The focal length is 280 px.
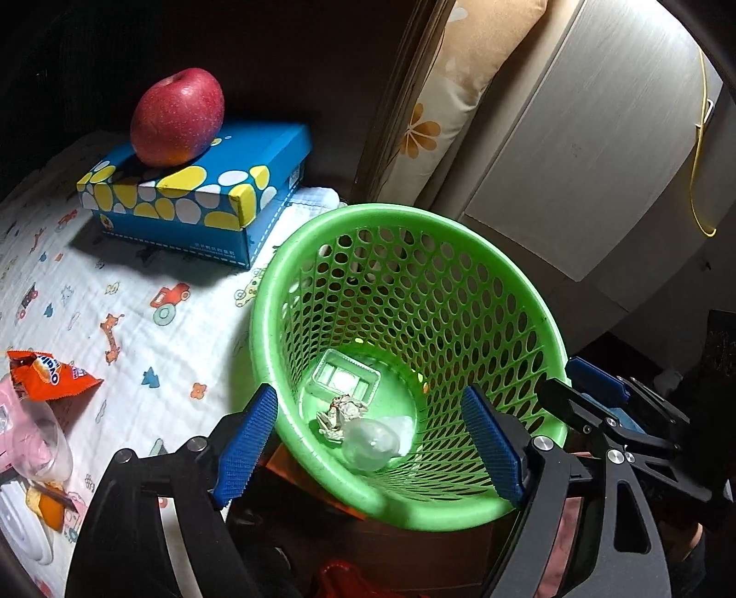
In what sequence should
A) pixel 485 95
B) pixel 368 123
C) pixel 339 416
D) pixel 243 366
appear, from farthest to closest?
1. pixel 485 95
2. pixel 339 416
3. pixel 368 123
4. pixel 243 366

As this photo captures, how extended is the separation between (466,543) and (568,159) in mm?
1023

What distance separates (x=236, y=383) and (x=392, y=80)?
30.3 cm

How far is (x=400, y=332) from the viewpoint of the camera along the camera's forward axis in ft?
1.283

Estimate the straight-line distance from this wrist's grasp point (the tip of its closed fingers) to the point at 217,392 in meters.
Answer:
0.115

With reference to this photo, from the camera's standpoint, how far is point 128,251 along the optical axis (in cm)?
21.6

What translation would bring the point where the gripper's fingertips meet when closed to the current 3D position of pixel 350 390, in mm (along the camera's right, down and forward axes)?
(-24, 76, 263)

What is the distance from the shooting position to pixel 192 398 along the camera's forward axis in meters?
0.166

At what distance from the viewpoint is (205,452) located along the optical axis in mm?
67

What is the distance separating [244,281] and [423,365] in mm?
275

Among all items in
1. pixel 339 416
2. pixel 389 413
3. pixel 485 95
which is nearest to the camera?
pixel 339 416

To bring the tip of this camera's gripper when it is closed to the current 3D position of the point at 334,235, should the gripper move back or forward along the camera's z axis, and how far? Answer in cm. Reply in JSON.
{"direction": "forward", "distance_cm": 9.5}

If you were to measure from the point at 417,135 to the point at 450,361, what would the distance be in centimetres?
45.8

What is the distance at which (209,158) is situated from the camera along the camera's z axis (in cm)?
18.5

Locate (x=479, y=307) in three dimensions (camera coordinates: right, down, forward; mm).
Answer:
(129, -7, 309)

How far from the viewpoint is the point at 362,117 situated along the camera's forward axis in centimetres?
24.5

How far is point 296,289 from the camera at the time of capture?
21.3cm

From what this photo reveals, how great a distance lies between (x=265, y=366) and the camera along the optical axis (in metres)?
0.139

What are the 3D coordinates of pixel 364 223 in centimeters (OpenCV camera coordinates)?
(-0.2, -7.9, 24.3)

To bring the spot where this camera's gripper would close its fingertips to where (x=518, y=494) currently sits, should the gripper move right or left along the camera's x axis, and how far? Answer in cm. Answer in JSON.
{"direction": "right", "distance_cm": 4.2}

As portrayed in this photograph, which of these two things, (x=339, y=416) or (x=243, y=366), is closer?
(x=243, y=366)

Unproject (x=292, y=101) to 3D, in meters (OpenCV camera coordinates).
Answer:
(-0.081, -0.229, 0.236)

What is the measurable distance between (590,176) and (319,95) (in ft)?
1.648

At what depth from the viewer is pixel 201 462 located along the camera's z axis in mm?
63

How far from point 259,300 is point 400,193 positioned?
0.575m

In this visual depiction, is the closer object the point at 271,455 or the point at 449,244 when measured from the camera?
the point at 449,244

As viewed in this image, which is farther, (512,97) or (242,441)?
(512,97)
